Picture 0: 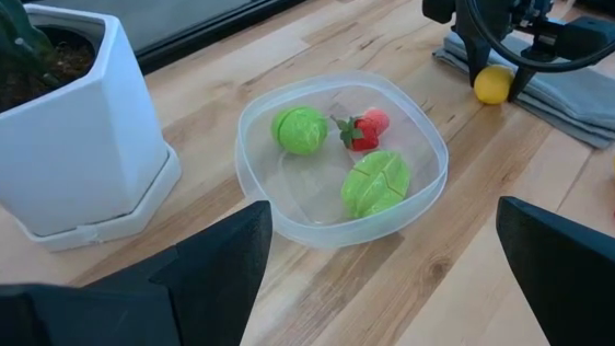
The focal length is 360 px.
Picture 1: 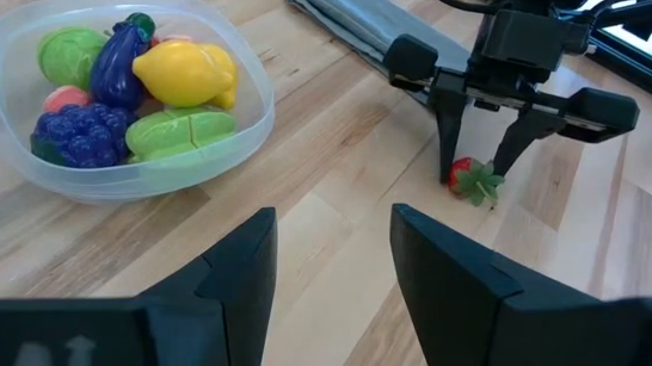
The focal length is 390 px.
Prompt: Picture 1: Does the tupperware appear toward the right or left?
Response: Left.

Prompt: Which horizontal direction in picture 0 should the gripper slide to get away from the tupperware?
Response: Left.

